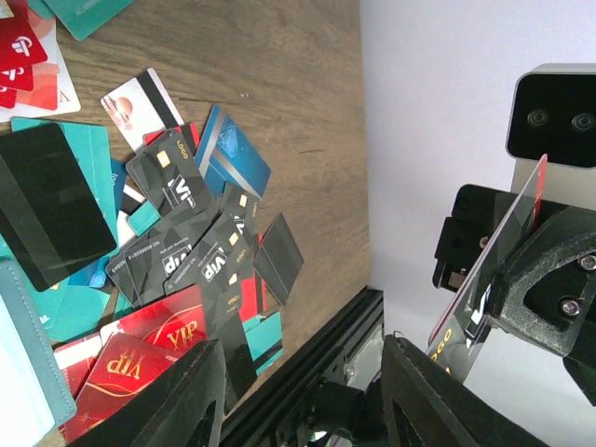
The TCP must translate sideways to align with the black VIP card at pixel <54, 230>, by 15 cm to the left.
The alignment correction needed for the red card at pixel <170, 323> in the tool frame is 10 cm to the left and 12 cm down.
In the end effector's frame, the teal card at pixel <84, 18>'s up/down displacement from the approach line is 9 cm up.
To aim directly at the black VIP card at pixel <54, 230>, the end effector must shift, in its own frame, down.
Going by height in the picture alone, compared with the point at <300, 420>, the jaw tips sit higher.
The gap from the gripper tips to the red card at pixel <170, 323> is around 22 cm.
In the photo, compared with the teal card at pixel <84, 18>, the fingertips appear lower.
